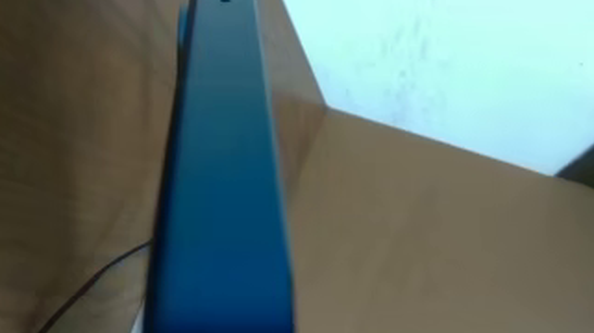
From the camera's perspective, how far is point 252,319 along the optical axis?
0.204ft

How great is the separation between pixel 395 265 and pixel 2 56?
0.752 m

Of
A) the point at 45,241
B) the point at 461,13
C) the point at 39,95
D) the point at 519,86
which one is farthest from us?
the point at 519,86

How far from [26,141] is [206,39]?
25.6 cm

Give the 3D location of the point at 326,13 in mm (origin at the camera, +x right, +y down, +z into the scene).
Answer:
(29, -162, 643)

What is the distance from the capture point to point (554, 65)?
0.583 m

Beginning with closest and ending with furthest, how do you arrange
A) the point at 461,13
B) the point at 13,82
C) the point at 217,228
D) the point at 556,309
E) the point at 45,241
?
the point at 217,228, the point at 13,82, the point at 45,241, the point at 461,13, the point at 556,309

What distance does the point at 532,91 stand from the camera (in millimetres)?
657

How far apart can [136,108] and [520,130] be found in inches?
21.05

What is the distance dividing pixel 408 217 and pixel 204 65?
88.2cm

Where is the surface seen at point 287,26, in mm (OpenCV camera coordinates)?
(-13, -159, 688)

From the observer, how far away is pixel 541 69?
23.65 inches

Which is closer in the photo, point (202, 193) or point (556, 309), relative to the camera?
point (202, 193)

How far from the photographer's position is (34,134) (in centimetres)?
32.7

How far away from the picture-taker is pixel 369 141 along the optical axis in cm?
99.4

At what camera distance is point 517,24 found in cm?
53.1

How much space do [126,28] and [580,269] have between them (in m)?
0.753

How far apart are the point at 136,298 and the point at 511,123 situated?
50.2 centimetres

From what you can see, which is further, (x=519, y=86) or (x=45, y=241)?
(x=519, y=86)

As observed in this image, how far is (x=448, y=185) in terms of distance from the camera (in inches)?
37.54

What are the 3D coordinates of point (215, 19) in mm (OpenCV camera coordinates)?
(-16, -28, 112)

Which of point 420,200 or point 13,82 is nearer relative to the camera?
point 13,82

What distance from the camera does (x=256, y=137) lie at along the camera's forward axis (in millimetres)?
83
